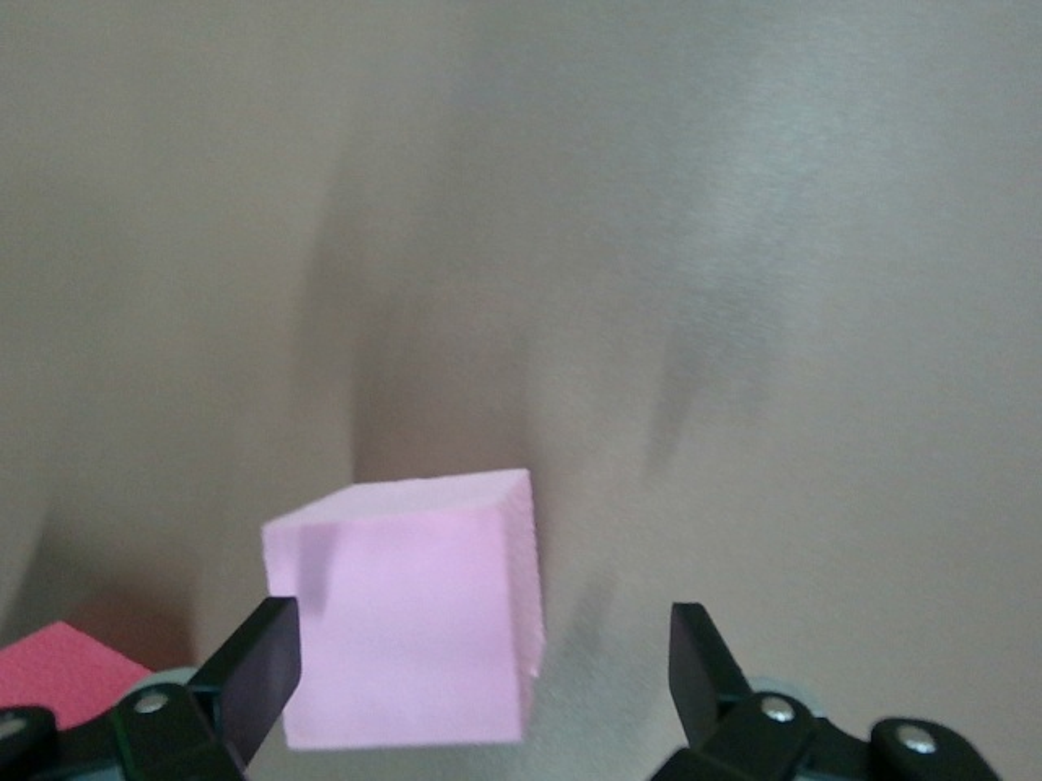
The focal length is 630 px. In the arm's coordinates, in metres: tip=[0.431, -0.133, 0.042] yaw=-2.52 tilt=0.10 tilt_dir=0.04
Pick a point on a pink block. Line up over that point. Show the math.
Pink block: at (411, 573)
Going straight down, the gripper lands at: (486, 635)
Offset right in the image ≈ -0.017 m
Offset up in the image ≈ 0.019 m
Image right, in the arm's axes = (cos(yaw), sin(yaw)) = (cos(-2.52), sin(-2.52)) = (-0.813, -0.582)
Image up, in the arm's axes = (-sin(yaw), cos(yaw)) = (0.582, -0.813)
Move = offset right · image right + offset up · image up = -0.017 · (-0.813, -0.582) + 0.019 · (0.582, -0.813) = (0.025, -0.006) m
Goal = tip + move = (0.431, -0.133) + (0.025, -0.006) = (0.456, -0.139) m
Length of the move = √(0.025² + (-0.006)²) = 0.026 m
Lined up before the move (within 0.02 m)? 0.026 ≥ 0.02, so no
